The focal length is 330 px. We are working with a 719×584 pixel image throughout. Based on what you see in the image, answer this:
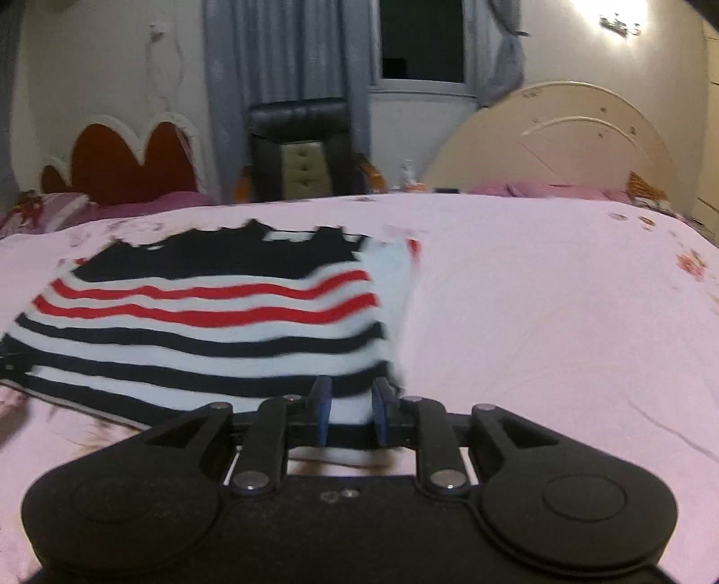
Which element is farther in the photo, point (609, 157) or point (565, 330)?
point (609, 157)

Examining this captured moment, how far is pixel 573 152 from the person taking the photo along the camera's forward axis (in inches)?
56.94

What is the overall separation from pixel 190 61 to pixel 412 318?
182.6 cm

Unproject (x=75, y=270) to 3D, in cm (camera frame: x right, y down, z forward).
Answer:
(-40.7, -5.5, 36.0)

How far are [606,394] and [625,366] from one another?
47 millimetres

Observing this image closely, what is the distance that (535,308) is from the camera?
0.29m

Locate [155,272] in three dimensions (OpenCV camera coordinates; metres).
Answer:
(-0.237, -0.042, 0.347)

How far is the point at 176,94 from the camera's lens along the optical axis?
1324mm

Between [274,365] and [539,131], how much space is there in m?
1.85

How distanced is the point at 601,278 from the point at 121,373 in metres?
0.51

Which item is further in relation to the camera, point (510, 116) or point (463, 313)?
point (510, 116)

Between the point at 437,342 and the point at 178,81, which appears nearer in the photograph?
the point at 437,342

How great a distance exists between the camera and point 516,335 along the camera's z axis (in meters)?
0.27

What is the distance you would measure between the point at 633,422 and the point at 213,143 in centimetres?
185.0

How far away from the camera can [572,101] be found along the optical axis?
1.27m

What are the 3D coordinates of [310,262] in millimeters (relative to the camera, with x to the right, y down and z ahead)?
(-47, -47, 344)

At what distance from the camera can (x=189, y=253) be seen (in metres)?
0.39

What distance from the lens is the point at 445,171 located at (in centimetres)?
162.2

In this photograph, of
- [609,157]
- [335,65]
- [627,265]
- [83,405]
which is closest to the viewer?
[83,405]

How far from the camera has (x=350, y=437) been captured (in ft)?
0.55

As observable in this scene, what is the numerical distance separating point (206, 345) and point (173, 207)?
1.56 metres

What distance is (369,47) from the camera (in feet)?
3.96

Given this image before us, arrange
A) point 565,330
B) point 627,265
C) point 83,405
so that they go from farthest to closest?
point 627,265 > point 565,330 > point 83,405
